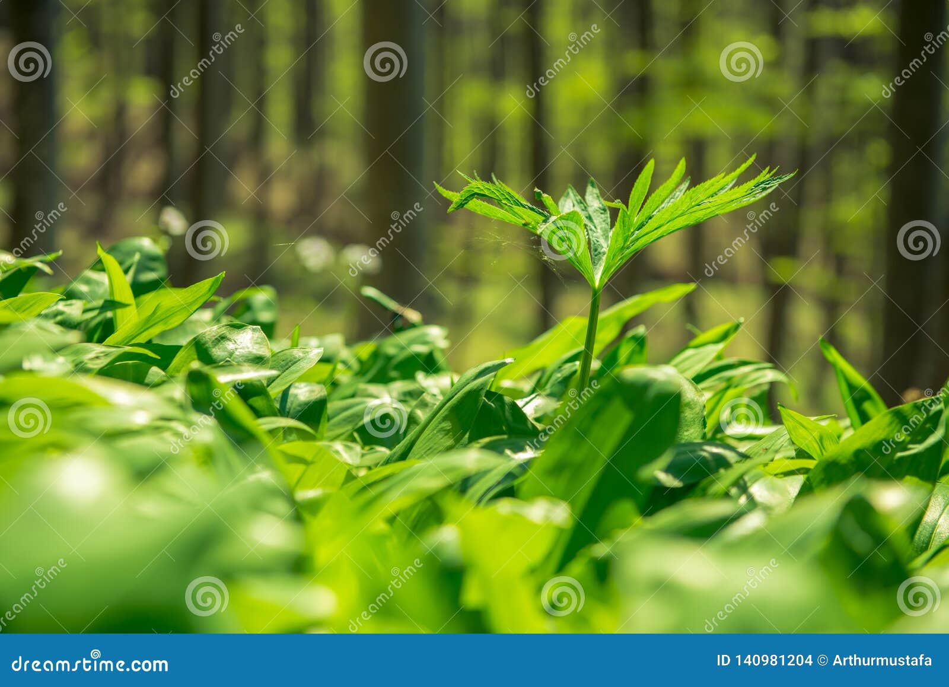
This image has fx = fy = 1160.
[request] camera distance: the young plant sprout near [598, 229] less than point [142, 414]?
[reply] no
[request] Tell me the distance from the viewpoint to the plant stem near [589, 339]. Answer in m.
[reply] Estimated at 0.477 m.
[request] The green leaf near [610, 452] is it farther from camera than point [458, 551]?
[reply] yes
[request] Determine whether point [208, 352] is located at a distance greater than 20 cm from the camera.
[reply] yes
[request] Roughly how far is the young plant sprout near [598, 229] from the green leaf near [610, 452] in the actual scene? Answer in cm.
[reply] About 13.1 cm.
